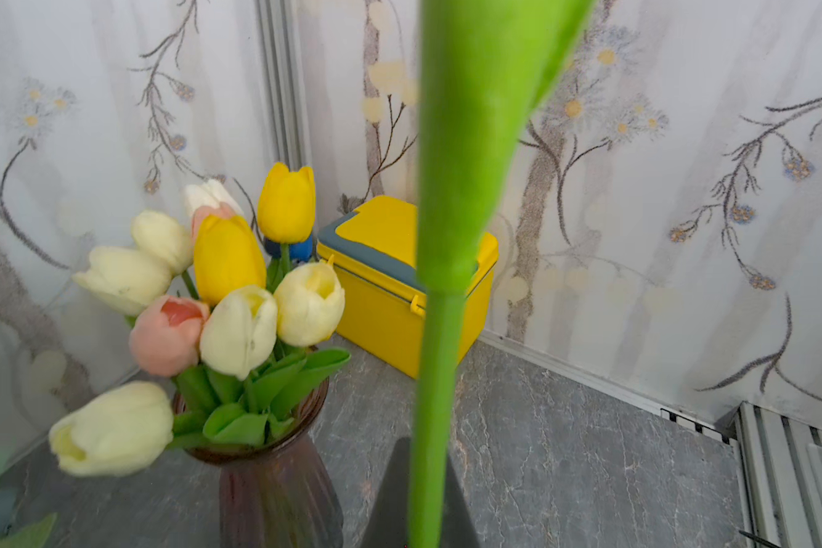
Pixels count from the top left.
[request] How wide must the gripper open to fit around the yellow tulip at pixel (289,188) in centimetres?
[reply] Approximately 3.0 centimeters.
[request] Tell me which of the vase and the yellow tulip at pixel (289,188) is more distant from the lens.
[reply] The vase.
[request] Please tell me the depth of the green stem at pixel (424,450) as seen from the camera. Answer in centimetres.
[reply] Approximately 6.2 centimeters.
